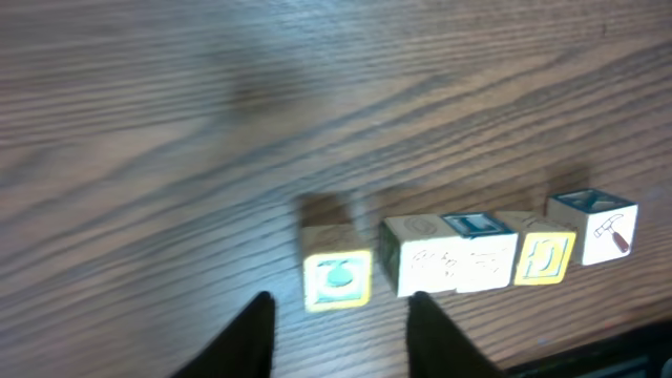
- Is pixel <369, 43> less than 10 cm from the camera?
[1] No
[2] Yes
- [1]
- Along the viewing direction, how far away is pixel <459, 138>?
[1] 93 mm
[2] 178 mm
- [2]
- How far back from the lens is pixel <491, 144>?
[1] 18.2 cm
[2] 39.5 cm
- [1]
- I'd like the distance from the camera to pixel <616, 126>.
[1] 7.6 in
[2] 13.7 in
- [1]
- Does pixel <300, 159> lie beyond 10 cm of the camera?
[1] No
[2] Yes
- [2]
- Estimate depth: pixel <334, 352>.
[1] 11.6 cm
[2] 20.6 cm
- [2]
